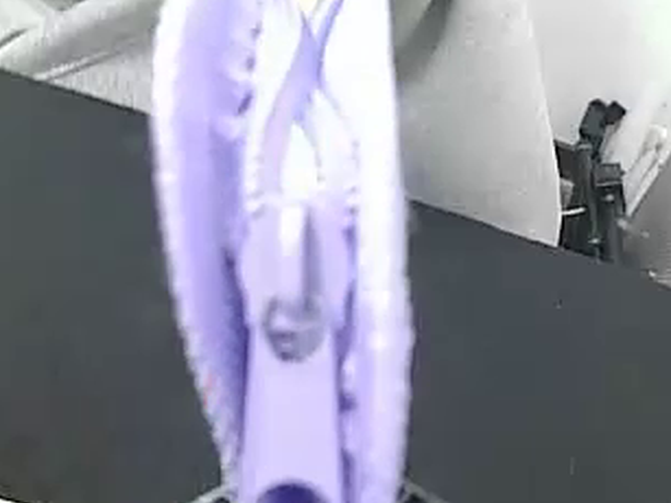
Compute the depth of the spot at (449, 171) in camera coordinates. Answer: Roughly 631 mm
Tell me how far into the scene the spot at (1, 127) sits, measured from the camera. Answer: Roughly 527 mm
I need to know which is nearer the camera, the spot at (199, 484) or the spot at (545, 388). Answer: The spot at (199, 484)
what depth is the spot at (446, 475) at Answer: Roughly 422 mm
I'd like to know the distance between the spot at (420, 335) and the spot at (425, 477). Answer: Roughly 85 mm
